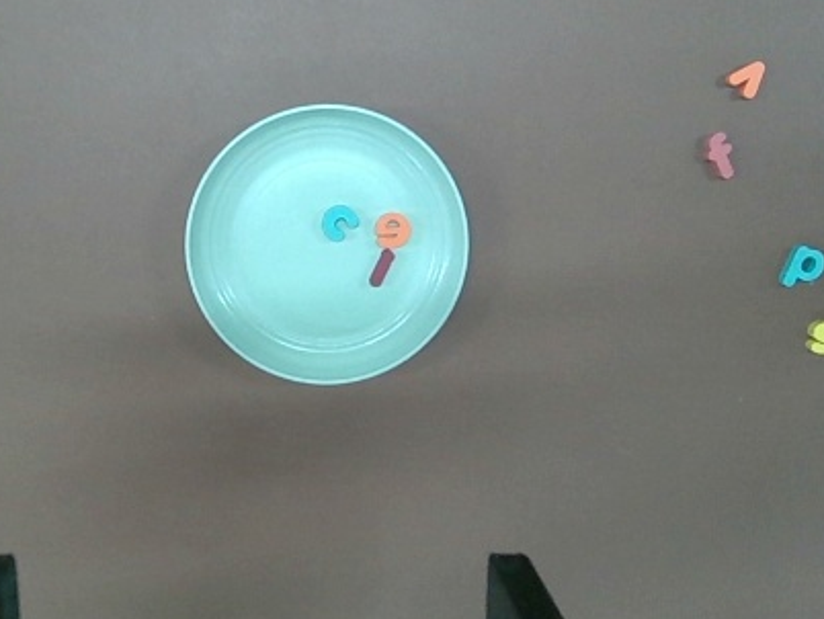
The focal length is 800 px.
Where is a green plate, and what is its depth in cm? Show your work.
Location: (283, 287)
Opposite edges: (227, 145), (426, 344)
Span in the image = √((426 − 227)² + (344 − 145)²) = 281 px
Actual span ≈ 19.7 cm
Distance from the camera = focal length × actual span / span in the image = 800 × 19.7 / 281 = 56.1 cm
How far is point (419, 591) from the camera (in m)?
0.62
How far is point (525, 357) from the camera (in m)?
0.59
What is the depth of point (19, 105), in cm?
56.1
